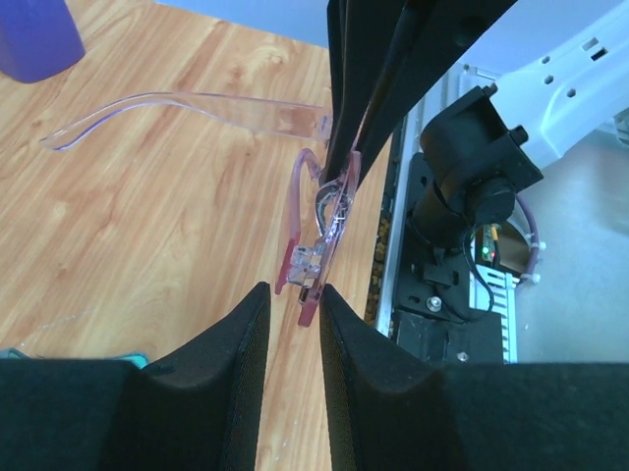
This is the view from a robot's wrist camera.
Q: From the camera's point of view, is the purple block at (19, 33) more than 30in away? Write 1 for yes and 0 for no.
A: 0
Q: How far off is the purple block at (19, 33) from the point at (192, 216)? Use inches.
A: About 10.3in apart.
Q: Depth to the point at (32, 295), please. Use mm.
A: Depth: 332mm.
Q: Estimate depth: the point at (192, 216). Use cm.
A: That's 40.2cm.
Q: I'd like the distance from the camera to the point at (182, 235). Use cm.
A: It's roughly 38.9cm from the lens.
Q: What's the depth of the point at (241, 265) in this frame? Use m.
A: Approximately 0.384m.
